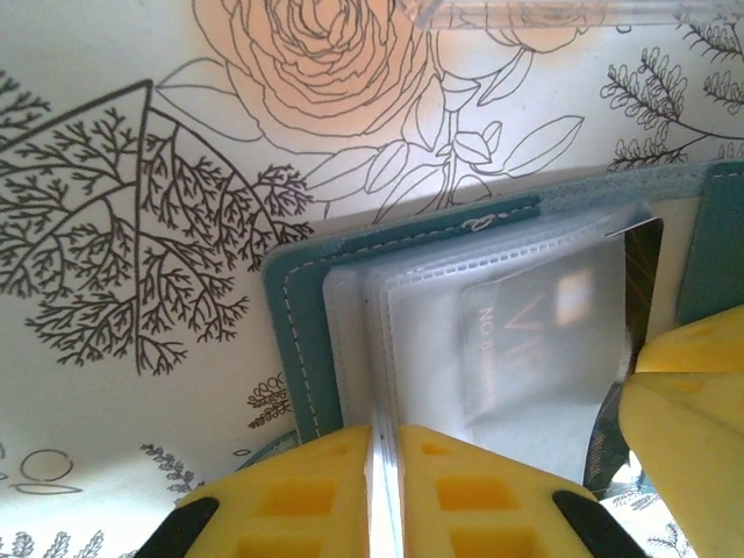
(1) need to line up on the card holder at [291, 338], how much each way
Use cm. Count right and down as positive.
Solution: (-1.7, -2.6)
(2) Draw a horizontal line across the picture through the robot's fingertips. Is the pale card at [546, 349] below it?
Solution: no
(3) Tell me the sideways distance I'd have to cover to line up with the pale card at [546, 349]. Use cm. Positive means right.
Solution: +3.6
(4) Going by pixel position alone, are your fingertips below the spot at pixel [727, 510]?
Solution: no
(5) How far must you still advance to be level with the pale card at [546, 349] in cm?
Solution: 1.5
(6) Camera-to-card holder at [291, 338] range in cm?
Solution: 8.4
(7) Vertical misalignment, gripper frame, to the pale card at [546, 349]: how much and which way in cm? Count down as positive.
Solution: -1.4
